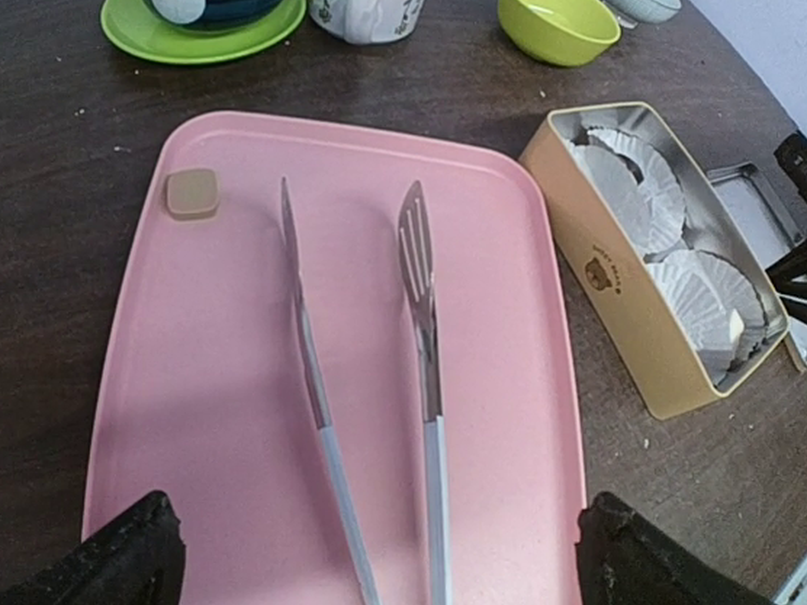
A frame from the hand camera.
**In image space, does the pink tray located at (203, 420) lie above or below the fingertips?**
above

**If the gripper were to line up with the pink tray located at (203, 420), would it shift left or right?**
left

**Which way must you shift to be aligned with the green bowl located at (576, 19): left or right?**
right

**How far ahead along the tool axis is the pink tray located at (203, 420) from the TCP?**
88 millimetres

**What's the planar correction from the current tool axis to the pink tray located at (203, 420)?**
76 millimetres to the left, 51 millimetres down

